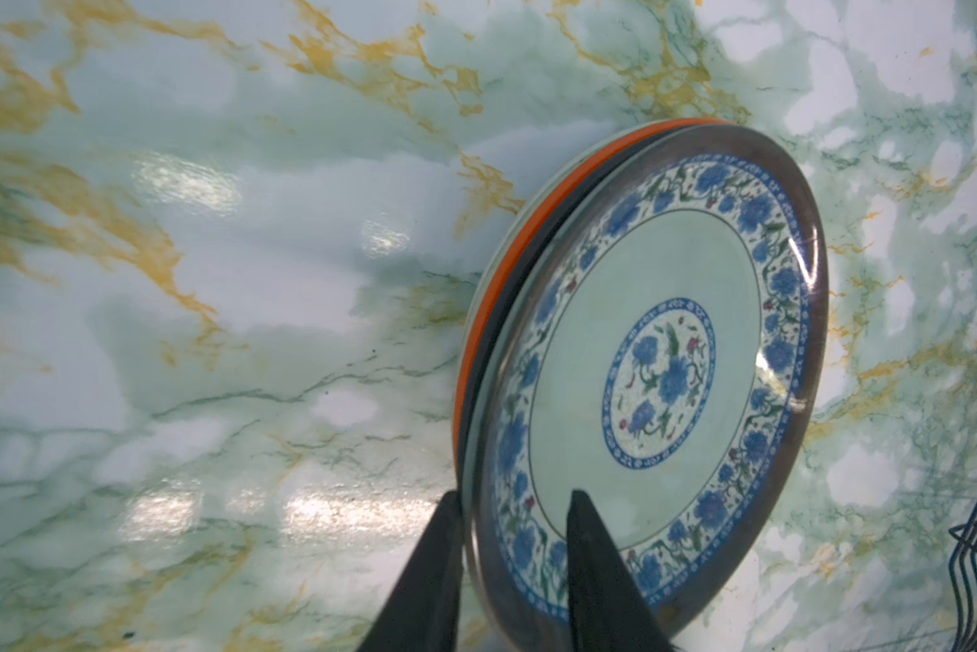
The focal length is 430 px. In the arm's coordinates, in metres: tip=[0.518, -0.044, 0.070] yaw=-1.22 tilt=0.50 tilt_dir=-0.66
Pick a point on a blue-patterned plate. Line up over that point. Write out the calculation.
Blue-patterned plate: pixel (646, 397)
Where the gripper would land: (493, 491)
Gap right in the picture ≈ 0.069 m
Gap up in the picture ≈ -0.003 m
Picture right, in the arm's axes = (cos(yaw), sin(yaw)) = (cos(-1.22), sin(-1.22)) = (0.344, -0.939)
Picture up, in the arm's axes = (-sin(yaw), cos(yaw)) = (0.939, 0.344)
Move = gap right × picture right + gap up × picture up = 0.069 × (0.344, -0.939) + (-0.003) × (0.939, 0.344) = (0.021, -0.066) m
New position = tip + move = (0.518, -0.044) + (0.021, -0.066) = (0.539, -0.110) m
Distance to move = √(0.021² + (-0.066)²) = 0.069 m
Already lined up (within 0.02 m)? 0.069 ≥ 0.02, so no
